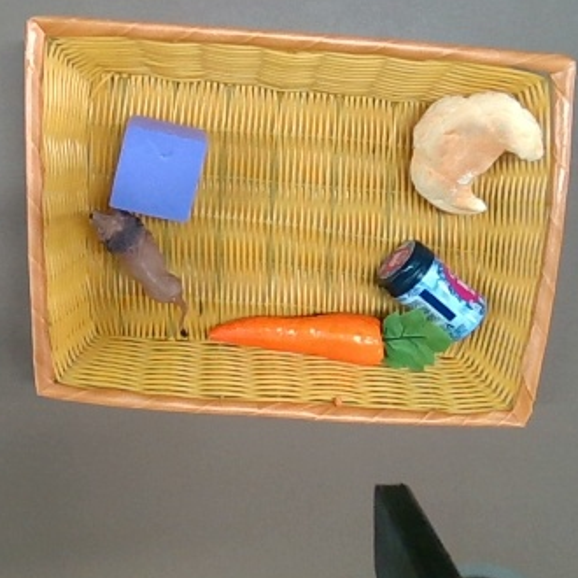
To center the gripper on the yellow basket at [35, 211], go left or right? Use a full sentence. The yellow basket at [35, 211] lies to the gripper's left.
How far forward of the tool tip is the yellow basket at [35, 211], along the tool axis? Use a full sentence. Looking down the gripper's axis, the fingertips are behind the yellow basket at [35, 211] by 33.4cm.
